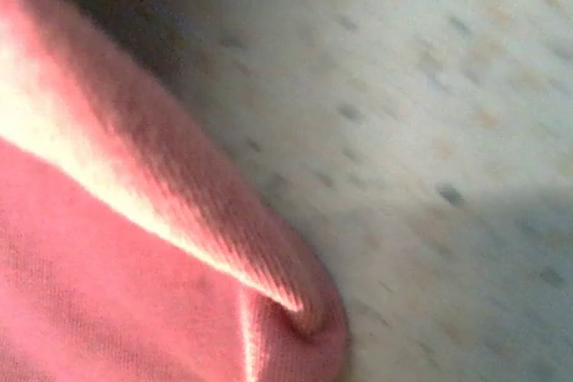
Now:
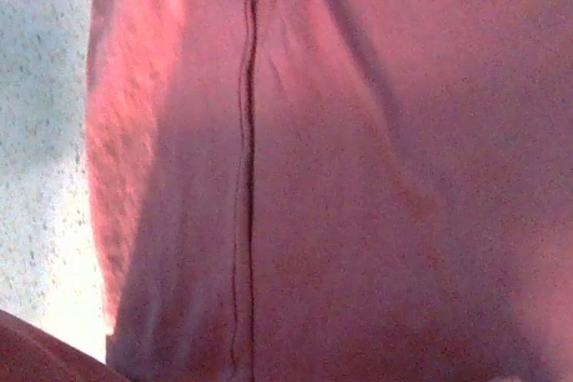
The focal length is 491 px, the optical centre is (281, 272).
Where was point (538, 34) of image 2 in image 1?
out of view
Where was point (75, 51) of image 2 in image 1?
out of view
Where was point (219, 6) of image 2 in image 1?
out of view
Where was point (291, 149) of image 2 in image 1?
out of view
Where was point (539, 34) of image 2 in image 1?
out of view
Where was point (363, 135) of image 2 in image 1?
out of view
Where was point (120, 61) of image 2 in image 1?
out of view
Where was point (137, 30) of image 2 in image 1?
out of view
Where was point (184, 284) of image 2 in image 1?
out of view
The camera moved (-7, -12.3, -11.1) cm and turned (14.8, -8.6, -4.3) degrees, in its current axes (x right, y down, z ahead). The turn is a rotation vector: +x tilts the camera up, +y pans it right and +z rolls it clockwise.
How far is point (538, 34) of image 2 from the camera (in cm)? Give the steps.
Match in image 1: out of view, so can't triangulate
Estimated depth ≈ 15.6 cm
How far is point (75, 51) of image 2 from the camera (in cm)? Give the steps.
Match in image 1: out of view, so can't triangulate
Estimated depth ≈ 28.8 cm
